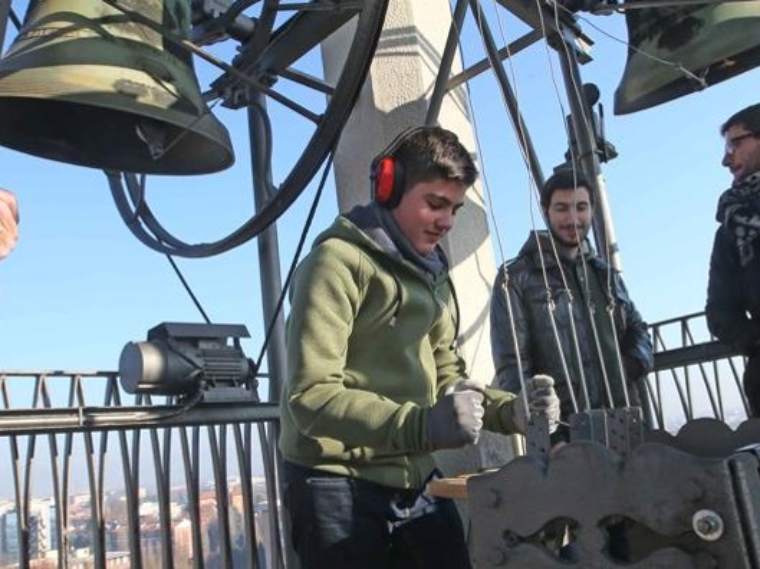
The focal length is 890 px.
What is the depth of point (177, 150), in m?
2.673
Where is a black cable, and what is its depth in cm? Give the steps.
Position in the image: (295, 260)
Opposite edges: (255, 372), (335, 145)
Apparent span = sqrt((335 - 255)^2 + (372 - 145)^2) = 241 px
Actual span ≈ 69.5 cm
Depth = focal length * actual span / apparent span = 890 * 69.5 / 241 = 256.7 cm
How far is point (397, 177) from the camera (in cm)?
192.5
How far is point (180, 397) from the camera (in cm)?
242.5
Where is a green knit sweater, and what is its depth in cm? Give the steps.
Position in the image: (368, 361)
Opposite edges: (345, 217), (382, 484)
Apparent span = sqrt((382 - 345)^2 + (484 - 217)^2) = 270 px
Actual span ≈ 55.0 cm
Depth = focal length * actual span / apparent span = 890 * 55.0 / 270 = 181.3 cm
